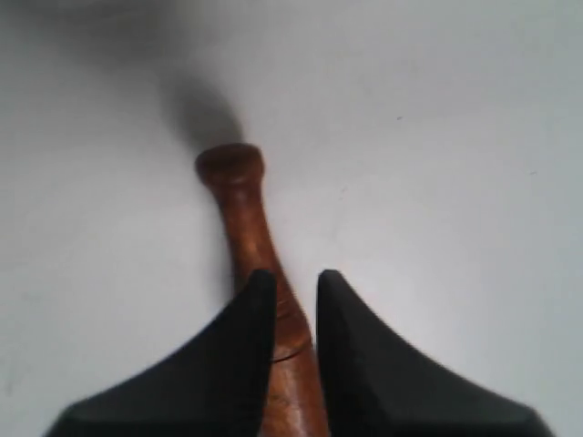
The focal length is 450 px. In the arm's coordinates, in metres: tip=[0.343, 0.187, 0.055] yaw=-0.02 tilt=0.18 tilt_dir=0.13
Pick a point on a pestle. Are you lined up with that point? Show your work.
Pestle: at (239, 205)
Where the gripper would land: (270, 250)
Gap right in the picture ≈ -0.011 m
Gap up in the picture ≈ 0.019 m
Picture right, in the arm's axes = (cos(yaw), sin(yaw)) = (cos(-0.02), sin(-0.02)) = (1.000, -0.020)
Picture up, in the arm's axes = (-sin(yaw), cos(yaw)) = (0.020, 1.000)
Move = gap right · picture right + gap up · picture up = -0.011 · (1.000, -0.020) + 0.019 · (0.020, 1.000) = (-0.011, 0.019) m
Goal = tip + move = (0.343, 0.187) + (-0.011, 0.019) = (0.332, 0.206) m
Distance to move = √((-0.011)² + 0.019²) = 0.022 m
Lined up (within 0.02 m)? 0.022 ≥ 0.02, so no
